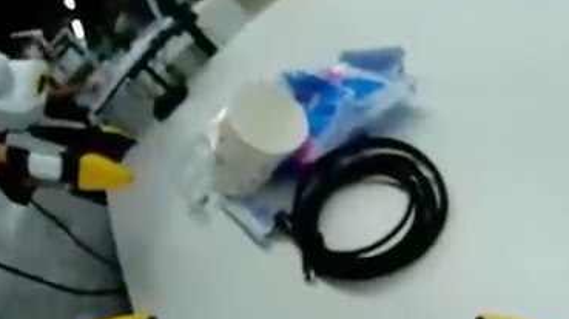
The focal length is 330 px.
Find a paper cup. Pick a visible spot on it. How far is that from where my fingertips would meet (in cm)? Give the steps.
Where the fingertips would meet: pixel (334, 307), depth ~ 12.8 cm
Paper cup: pixel (264, 122), depth ~ 23.8 cm
Ahead = object depth - fingertip depth = 23.8 - 12.8 = 11.0 cm
Right of the fingertips ~ -4.3 cm
Down from the fingertips ~ -9.4 cm
Distance = sqrt(ahead**2 + right**2 + down**2) = sqrt(11.0**2 + (-4.3)**2 + (-9.4)**2) = 15.1 cm
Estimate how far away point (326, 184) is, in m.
0.248
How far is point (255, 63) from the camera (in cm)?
55.2
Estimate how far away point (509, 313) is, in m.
0.136
